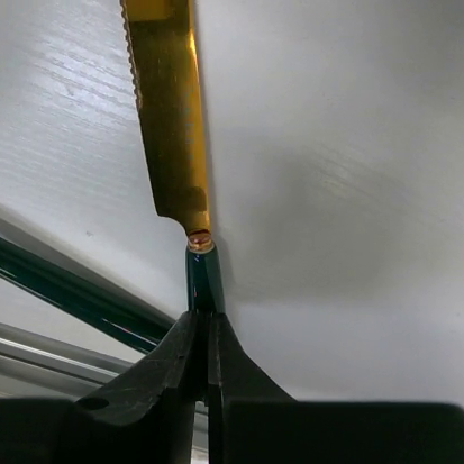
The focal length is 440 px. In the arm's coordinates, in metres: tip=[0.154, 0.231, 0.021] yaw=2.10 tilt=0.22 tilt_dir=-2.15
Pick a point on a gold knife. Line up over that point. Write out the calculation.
Gold knife: pixel (167, 112)
Going straight down, the gripper lands at: (209, 298)
Error right in the image ≈ -0.008 m
Error up in the image ≈ 0.069 m
Image right, in the arm's axes = (cos(yaw), sin(yaw)) = (cos(2.10), sin(2.10)) = (-0.505, 0.863)
Image up, in the arm's axes = (-sin(yaw), cos(yaw)) = (-0.863, -0.505)
Move = error right × image right + error up × image up = -0.008 × (-0.505, 0.863) + 0.069 × (-0.863, -0.505) = (-0.056, -0.042) m
New position = tip + move = (0.154, 0.231) + (-0.056, -0.042) = (0.098, 0.189) m
Distance to move = √((-0.056)² + (-0.042)²) = 0.070 m
Lined up before the move (within 0.02 m)? 0.070 ≥ 0.02, so no
